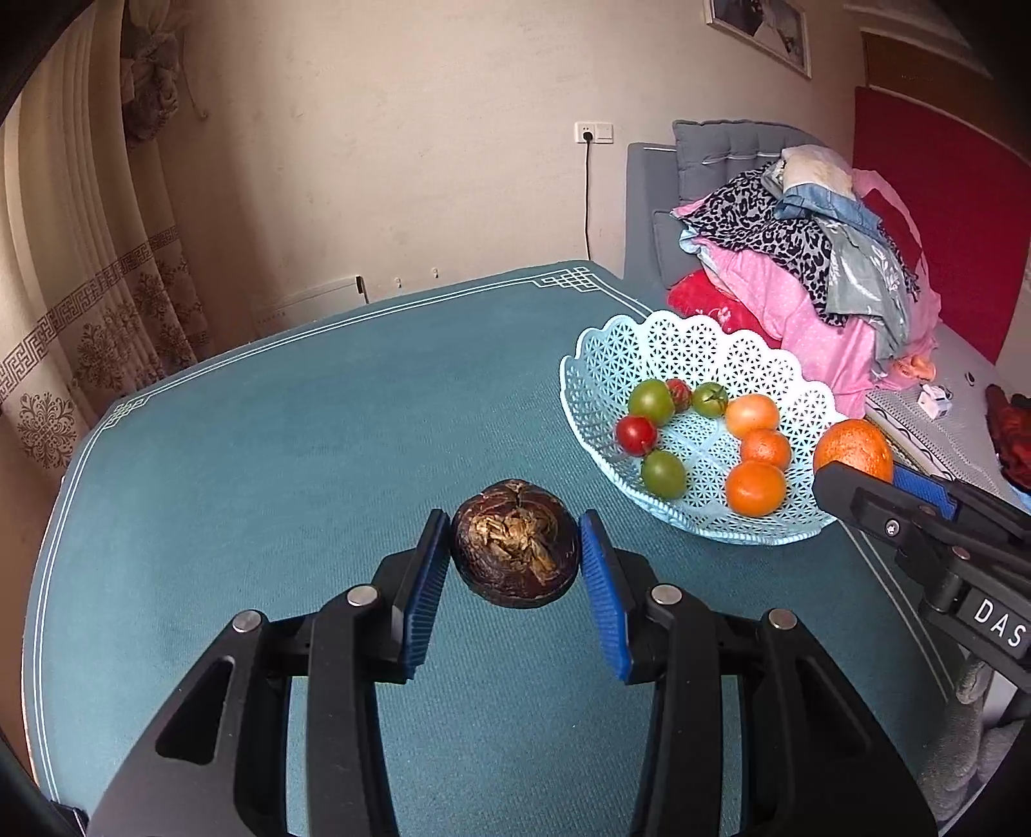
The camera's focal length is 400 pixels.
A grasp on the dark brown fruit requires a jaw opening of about 3.7 cm.
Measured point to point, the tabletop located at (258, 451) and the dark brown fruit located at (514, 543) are 28.0 cm apart.
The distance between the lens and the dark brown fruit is 10.4 cm.
